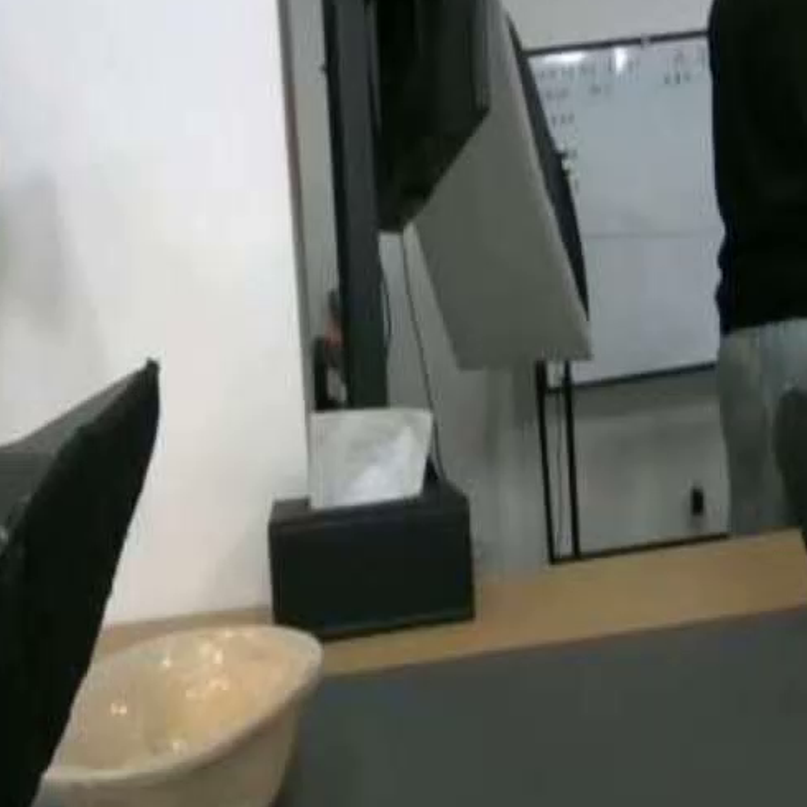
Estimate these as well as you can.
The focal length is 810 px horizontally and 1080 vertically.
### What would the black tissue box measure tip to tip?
195 millimetres

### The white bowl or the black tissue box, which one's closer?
the white bowl

